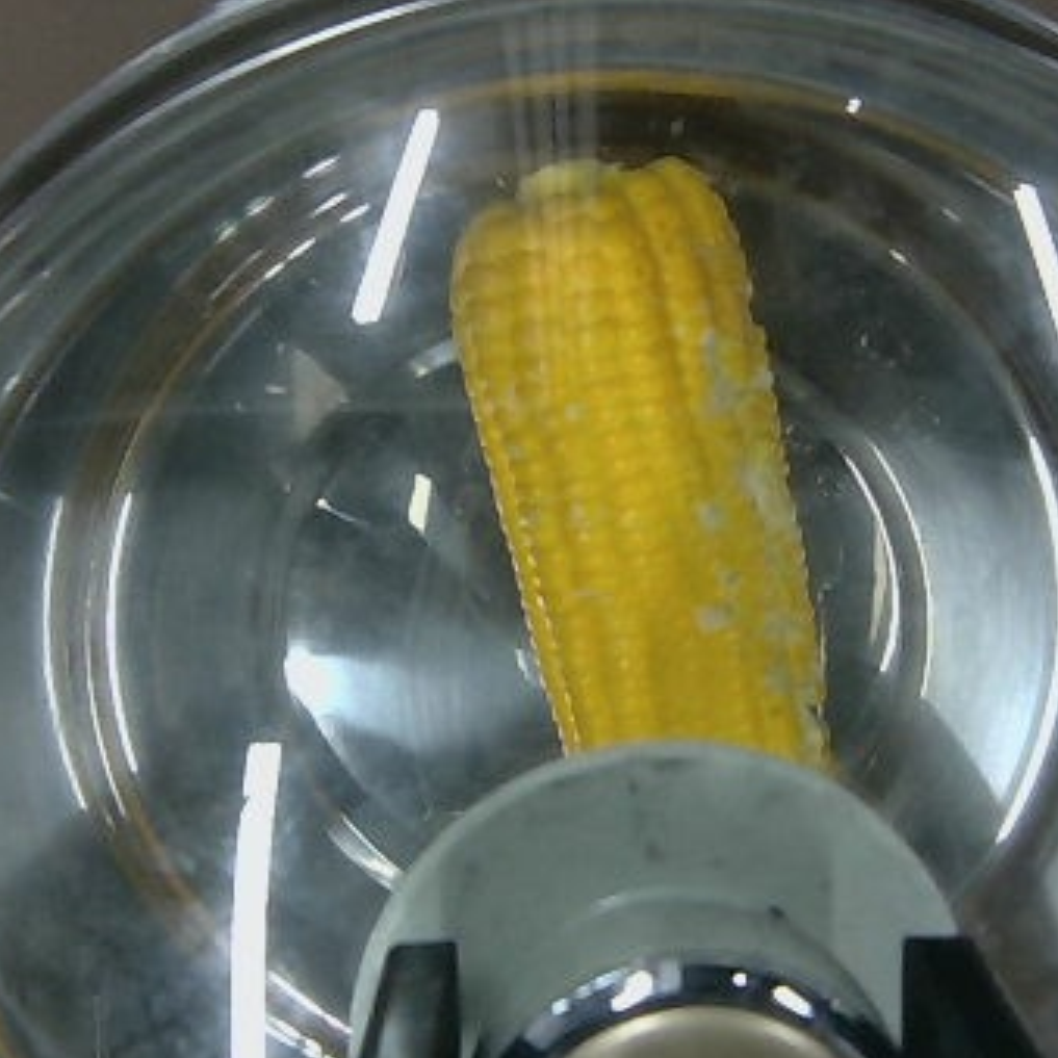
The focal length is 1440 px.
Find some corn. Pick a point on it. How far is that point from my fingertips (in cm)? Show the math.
Where the fingertips would meet: pixel (681, 1029), depth ≈ 16.0 cm
Corn: pixel (610, 341), depth ≈ 22.4 cm
Forward = object depth - fingertip depth = 22.4 - 16.0 = 6.4 cm
Right of the fingertips ≈ -0.7 cm
Down from the fingertips ≈ -8.3 cm
Total distance = √(forward² + right² + down²) = √(6.4² + (-0.7)² + (-8.3)²) = 10.5 cm
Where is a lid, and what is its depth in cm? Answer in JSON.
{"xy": [138, 638], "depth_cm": 25.1}
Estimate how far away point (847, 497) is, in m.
0.284
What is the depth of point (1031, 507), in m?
0.266
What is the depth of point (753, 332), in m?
0.239
